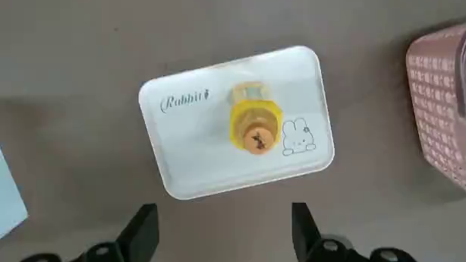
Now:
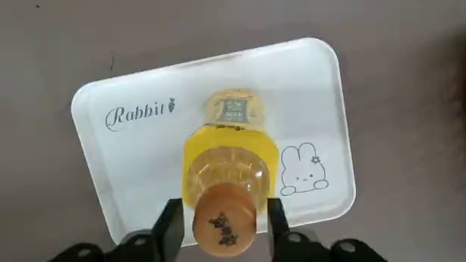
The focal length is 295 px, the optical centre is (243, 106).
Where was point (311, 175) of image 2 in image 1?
[303, 140]
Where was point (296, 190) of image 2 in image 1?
[293, 152]
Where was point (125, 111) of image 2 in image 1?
[174, 99]
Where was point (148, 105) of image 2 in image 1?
[190, 94]
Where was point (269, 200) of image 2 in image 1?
on the gripper
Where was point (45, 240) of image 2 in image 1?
[117, 192]
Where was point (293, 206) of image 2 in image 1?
[291, 163]
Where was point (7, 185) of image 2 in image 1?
[92, 153]
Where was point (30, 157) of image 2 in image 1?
[108, 133]
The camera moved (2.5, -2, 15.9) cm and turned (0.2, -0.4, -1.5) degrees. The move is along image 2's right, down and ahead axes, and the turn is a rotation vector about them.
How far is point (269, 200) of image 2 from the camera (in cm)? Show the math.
Match in image 1: it moves with the camera, so can't triangulate
Estimated depth ≈ 14.2 cm
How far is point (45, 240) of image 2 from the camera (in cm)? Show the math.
Match in image 1: (117, 192)
Lens distortion: small
Corrected for the turn = (117, 192) rotated by (-0.2, 0.4, 1.5) degrees = (117, 190)
Disparity in x = 117 - 45 = 72 px
Pixels from centre = 117 - 243 = -126 px
Depth = (focal length * move right - pixels from centre * move ahead) / disparity = (295 * 2.5 - (-126) * 15.9) / 72 = (737.5 - (-2003.4)) / 72 = 2740.9 / 72 = 38.1 cm
